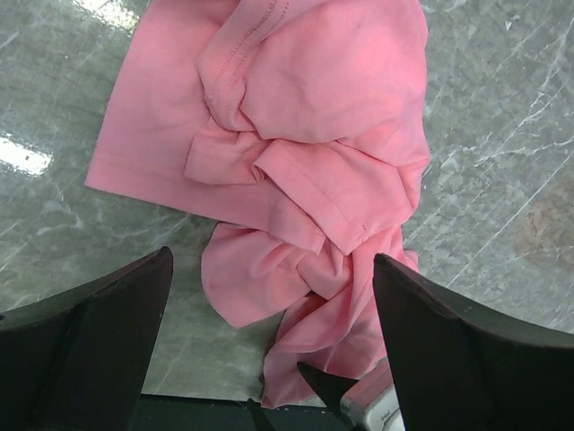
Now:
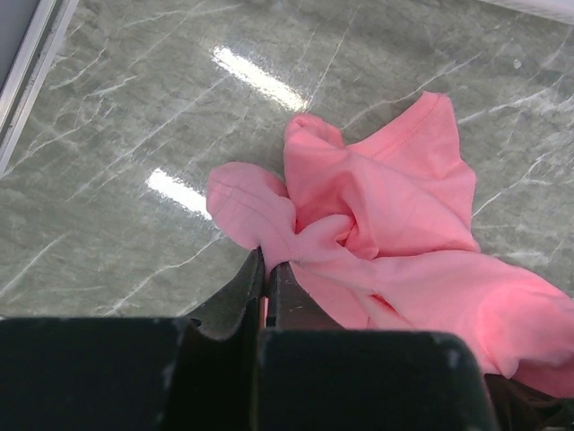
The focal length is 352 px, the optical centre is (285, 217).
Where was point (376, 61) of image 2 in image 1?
out of view
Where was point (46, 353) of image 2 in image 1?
on the gripper
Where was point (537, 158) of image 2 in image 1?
out of view
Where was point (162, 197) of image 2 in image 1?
out of view
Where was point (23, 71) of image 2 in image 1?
out of view
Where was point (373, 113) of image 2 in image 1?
out of view
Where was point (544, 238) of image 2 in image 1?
[427, 82]
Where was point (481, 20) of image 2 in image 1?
out of view
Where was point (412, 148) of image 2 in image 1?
out of view
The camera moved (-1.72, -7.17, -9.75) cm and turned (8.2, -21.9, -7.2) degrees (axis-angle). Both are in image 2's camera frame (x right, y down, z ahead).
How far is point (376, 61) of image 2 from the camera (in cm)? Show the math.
Match in image 1: out of view, so can't triangulate
Depth ≈ 28.6 cm
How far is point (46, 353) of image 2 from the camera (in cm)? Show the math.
Match in image 1: it moves with the camera, so can't triangulate
Depth ≈ 3.2 cm
